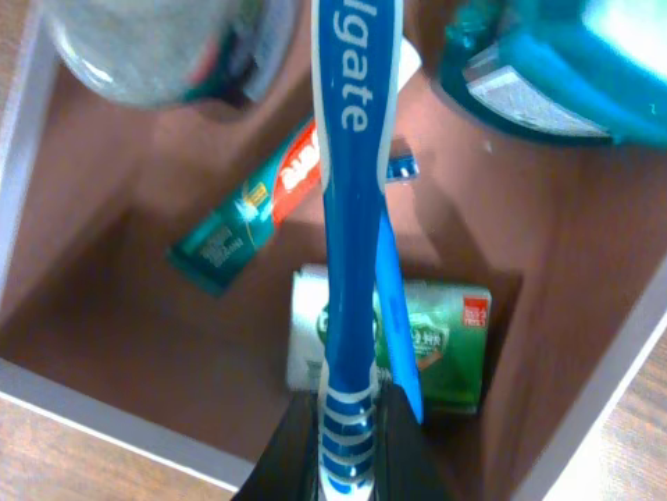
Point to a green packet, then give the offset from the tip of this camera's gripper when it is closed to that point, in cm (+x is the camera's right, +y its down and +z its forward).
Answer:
(439, 341), offset (4.9, 0.7, 11.0)

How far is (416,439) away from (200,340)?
176 millimetres

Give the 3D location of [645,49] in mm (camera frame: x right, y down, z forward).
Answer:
(53, -34, 76)

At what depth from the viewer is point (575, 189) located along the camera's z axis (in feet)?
0.689

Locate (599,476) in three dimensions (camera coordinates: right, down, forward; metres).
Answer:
(0.146, 0.124, 0.246)

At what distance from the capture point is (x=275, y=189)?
199mm

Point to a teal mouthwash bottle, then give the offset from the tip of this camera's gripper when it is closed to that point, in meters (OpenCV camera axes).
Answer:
(610, 70), offset (0.052, -0.067, -0.012)

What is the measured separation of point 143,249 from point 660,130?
0.695ft

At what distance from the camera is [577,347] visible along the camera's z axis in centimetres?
16.1

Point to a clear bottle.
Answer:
[152, 41]

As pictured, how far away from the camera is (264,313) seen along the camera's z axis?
9.12 inches

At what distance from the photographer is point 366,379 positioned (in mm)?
75

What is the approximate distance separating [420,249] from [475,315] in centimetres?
4.0

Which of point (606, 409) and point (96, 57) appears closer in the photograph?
point (96, 57)

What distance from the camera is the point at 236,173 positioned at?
0.215 metres

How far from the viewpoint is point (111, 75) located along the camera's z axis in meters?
0.111

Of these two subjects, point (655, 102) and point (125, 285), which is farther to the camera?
point (125, 285)

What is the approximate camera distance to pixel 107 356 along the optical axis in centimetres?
18.7

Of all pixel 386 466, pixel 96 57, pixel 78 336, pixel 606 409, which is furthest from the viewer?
pixel 78 336

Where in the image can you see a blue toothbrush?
(353, 209)

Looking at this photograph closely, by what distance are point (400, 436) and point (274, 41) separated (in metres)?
0.141

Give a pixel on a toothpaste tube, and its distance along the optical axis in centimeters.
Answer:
(252, 210), 20.4 centimeters
